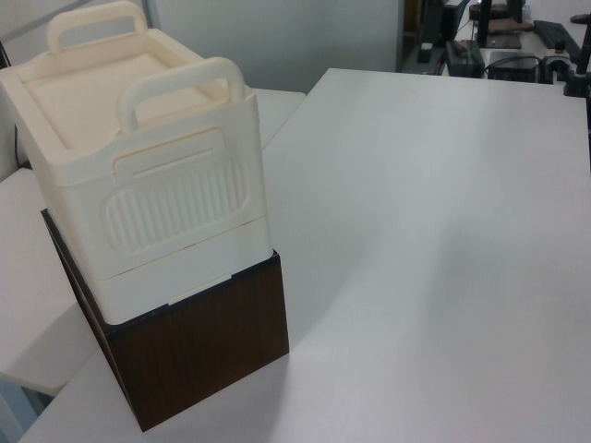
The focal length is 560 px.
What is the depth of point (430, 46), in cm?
93.7
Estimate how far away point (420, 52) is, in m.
0.952
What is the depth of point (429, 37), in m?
0.914
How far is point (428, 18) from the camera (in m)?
0.897
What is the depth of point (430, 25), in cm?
90.2
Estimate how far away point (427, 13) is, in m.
0.894
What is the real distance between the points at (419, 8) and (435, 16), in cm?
5.1
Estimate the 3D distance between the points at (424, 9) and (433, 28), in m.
0.034
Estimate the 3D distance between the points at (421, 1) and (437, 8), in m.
0.056
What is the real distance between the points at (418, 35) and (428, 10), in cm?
13.7
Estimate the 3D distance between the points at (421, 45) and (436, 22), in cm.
5.3
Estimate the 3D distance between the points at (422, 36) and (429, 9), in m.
0.042
